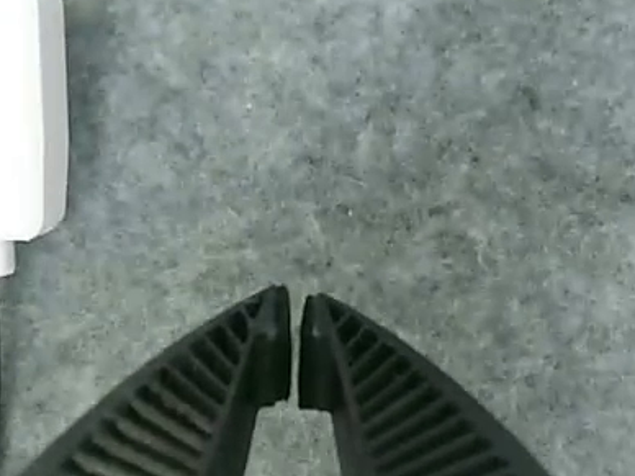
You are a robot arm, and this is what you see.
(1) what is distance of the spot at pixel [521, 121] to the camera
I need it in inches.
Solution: 6.4 inches
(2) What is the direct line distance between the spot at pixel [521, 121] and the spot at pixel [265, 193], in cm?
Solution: 5.9 centimeters
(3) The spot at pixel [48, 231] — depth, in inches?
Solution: 6.2 inches
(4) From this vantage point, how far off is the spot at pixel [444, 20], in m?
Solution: 0.163 meters
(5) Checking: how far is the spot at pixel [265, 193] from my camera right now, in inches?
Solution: 6.3 inches
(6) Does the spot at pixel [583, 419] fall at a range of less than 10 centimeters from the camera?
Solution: No
